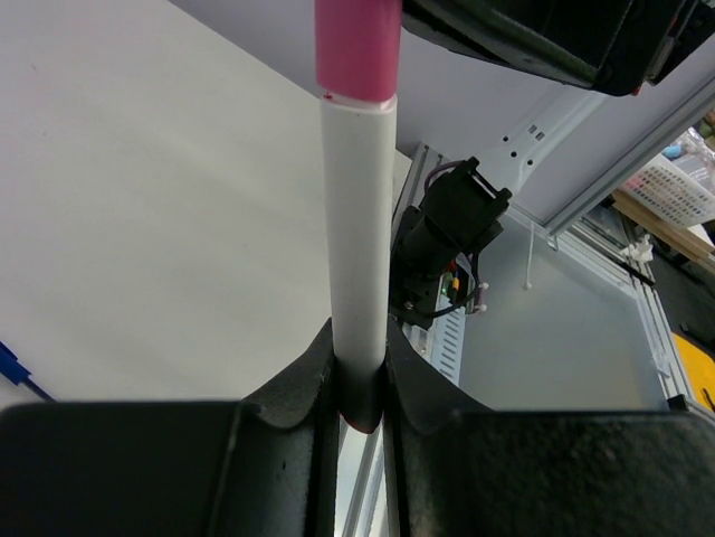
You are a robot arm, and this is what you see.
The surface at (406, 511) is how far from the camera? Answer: 7.1cm from the camera.
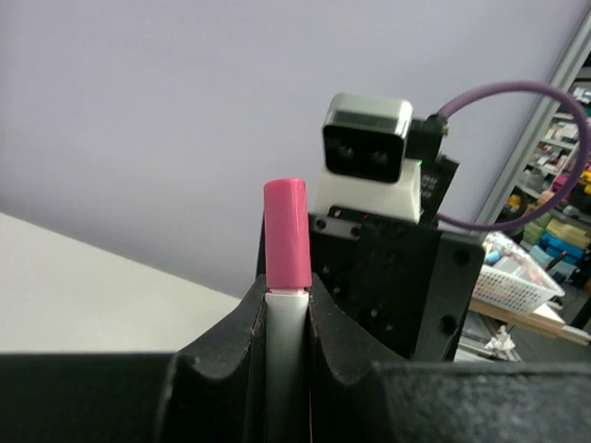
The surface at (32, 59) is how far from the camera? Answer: 78.2cm from the camera.
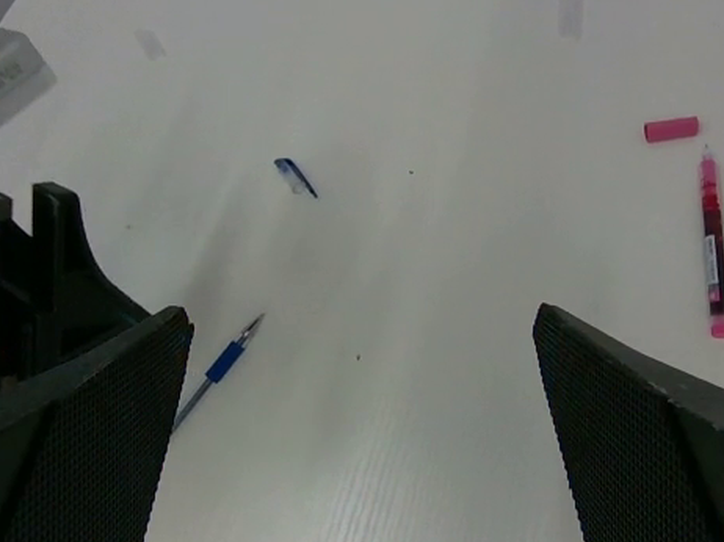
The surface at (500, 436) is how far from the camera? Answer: 34.5cm from the camera.
